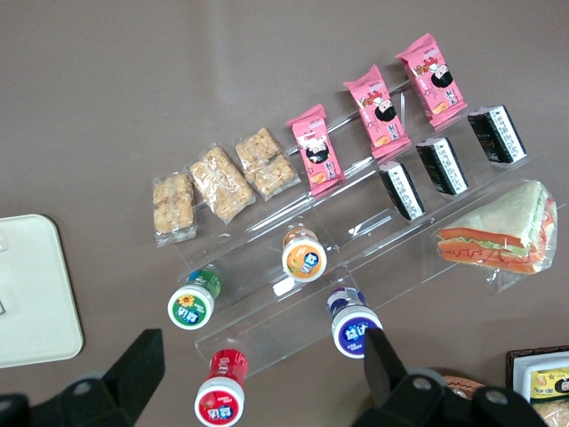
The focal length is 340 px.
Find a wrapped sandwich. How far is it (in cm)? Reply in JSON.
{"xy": [499, 236], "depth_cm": 35.9}
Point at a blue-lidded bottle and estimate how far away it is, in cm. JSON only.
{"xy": [353, 328], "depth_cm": 37.0}
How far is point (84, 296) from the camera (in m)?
0.61
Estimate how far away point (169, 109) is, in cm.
56.1
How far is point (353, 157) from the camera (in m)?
0.57
